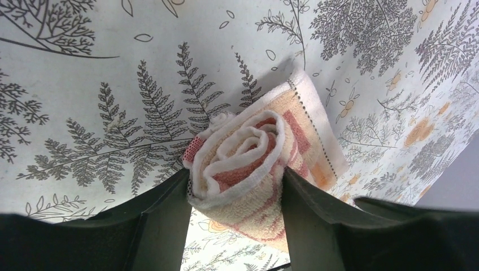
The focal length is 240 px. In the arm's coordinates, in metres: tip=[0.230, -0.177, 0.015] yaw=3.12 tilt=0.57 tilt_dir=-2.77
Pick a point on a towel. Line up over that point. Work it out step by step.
Towel: pixel (277, 136)
Where the gripper would land: (236, 169)
Error right in the picture ≈ 0.017 m
Error up in the picture ≈ 0.028 m
Picture right, in the arm's axes = (cos(yaw), sin(yaw)) = (cos(3.12), sin(3.12)) = (-1.000, 0.022)
Picture up, in the arm's axes = (-sin(yaw), cos(yaw)) = (-0.022, -1.000)
Move = error right × picture right + error up × picture up = 0.017 × (-1.000, 0.022) + 0.028 × (-0.022, -1.000) = (-0.018, -0.028) m
New position = tip + move = (0.230, -0.177) + (-0.018, -0.028) = (0.212, -0.205) m
Length of the move = √((-0.018)² + (-0.028)²) = 0.033 m
Lined up already (within 0.02 m)? 0.033 ≥ 0.02, so no
